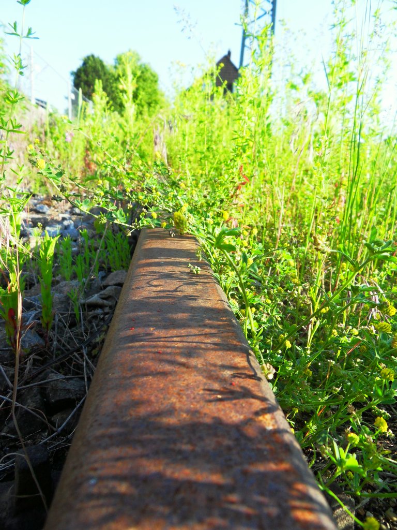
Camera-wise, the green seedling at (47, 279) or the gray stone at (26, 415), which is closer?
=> gray stone
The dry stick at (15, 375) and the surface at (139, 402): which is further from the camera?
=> dry stick at (15, 375)
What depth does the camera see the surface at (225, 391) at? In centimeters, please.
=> 30.3
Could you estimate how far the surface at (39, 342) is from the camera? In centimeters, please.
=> 51.6
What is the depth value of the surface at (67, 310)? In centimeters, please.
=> 60.3
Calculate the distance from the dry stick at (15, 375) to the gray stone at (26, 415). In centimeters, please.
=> 6.5
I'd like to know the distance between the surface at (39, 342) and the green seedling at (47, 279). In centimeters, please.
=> 6.5
